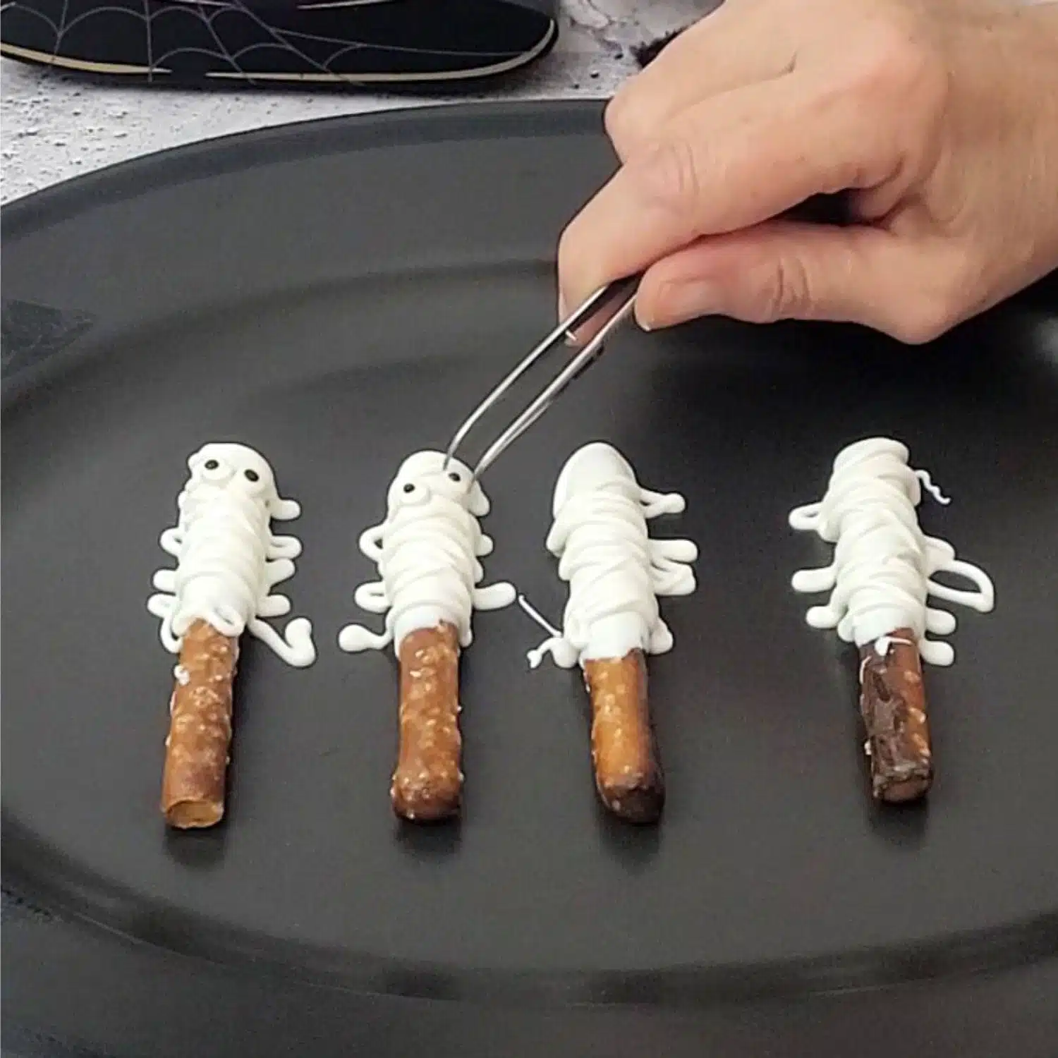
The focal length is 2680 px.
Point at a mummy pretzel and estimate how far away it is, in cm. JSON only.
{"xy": [220, 615], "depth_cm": 57.2}
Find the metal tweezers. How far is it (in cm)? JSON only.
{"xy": [561, 379], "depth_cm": 60.8}
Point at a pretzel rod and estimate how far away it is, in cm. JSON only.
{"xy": [200, 729], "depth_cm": 54.8}
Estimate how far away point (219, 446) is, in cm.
61.0
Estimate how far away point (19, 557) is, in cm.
59.4
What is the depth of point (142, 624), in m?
0.58
